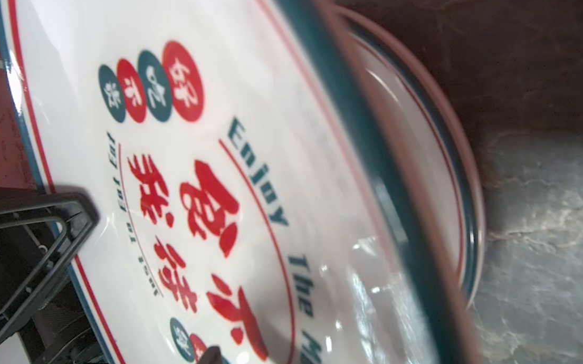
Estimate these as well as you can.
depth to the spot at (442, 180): 142mm.
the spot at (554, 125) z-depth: 131mm.
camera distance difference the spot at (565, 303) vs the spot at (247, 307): 48mm.
